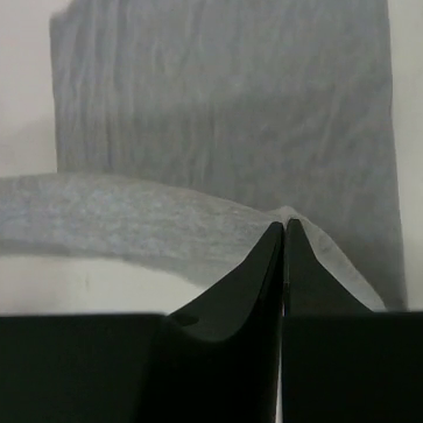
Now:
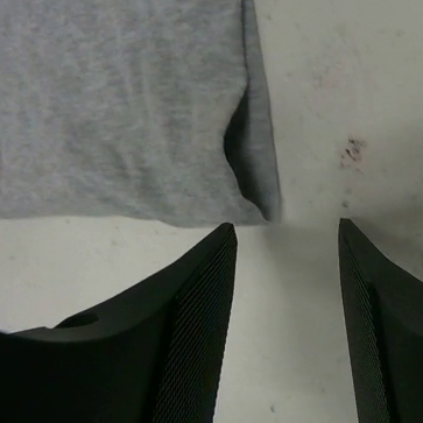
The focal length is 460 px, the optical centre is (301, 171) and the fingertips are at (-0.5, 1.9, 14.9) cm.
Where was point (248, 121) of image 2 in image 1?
[390, 50]
